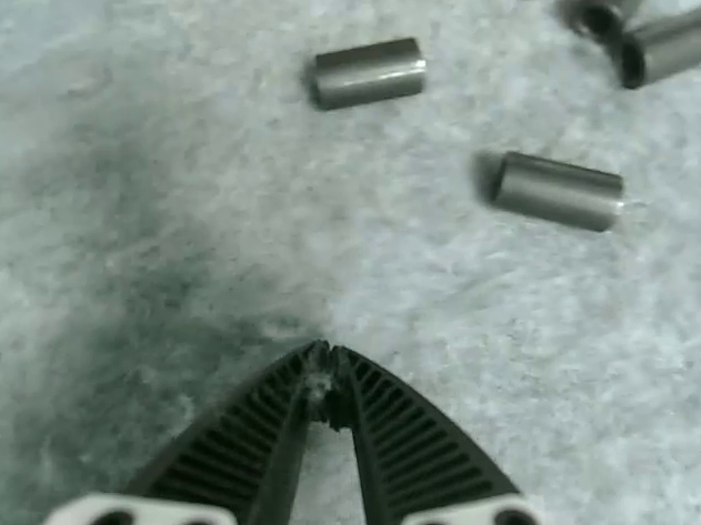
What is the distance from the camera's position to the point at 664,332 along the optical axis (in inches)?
5.72

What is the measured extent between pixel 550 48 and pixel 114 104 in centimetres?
15.3

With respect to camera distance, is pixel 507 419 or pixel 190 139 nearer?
pixel 507 419

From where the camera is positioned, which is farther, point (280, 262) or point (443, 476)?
point (280, 262)

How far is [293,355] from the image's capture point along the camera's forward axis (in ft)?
0.391

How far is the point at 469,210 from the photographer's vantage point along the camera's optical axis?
0.159 meters

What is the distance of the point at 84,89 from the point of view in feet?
0.585

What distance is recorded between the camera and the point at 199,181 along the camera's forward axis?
166mm

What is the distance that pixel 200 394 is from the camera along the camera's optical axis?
0.482 feet

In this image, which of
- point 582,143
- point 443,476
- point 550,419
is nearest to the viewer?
point 443,476

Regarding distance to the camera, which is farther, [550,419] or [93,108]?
[93,108]

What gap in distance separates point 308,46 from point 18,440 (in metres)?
0.155

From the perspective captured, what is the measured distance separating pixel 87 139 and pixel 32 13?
62mm

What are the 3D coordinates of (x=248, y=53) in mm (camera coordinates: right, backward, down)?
(-36, -180, -74)

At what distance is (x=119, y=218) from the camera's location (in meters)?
0.163

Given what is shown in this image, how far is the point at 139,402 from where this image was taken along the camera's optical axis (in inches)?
5.78

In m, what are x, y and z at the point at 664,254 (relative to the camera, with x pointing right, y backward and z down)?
(0.096, -0.152, -0.002)

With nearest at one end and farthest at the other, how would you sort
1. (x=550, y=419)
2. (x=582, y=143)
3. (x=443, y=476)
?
1. (x=443, y=476)
2. (x=550, y=419)
3. (x=582, y=143)

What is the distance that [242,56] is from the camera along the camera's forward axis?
0.180 m

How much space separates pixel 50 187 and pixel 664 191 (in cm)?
19.9

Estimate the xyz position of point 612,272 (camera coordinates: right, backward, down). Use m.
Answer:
(0.080, -0.151, 0.003)

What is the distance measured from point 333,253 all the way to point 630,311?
0.091 metres

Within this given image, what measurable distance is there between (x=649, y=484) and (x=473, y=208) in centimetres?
9.2
